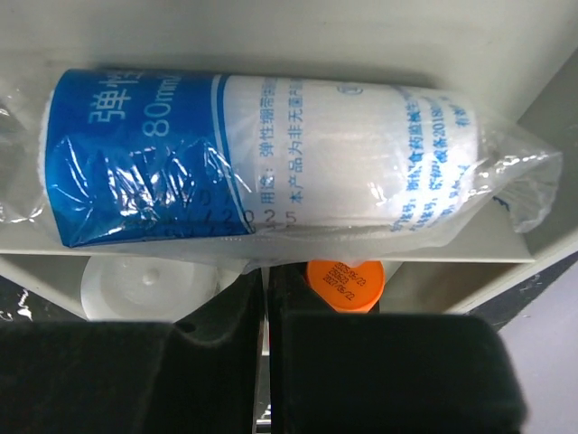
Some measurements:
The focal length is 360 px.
Operator: The surface at column 248, row 189 and the surface at column 331, row 299: which one is nearer to the camera?
Robot: surface at column 248, row 189
Operator: the surface at column 456, row 119 further than 0.048 meters from cam
Robot: Yes
Operator: What's the distance from my viewpoint to the surface at column 285, row 267? Report lengths in m.
Robot: 0.121
Operator: Range to the surface at column 48, row 142? Report lengths in m.
Robot: 0.104
Operator: Estimate the distance between the camera and the surface at column 143, row 79. Report lengths in m.
Robot: 0.114
Operator: What distance is there between the surface at column 248, row 189 and the surface at column 48, row 142? Report lengths in m.
Robot: 0.061
Operator: Estimate the distance between the camera and the surface at column 218, row 254. Report lengths in m.
Robot: 0.123
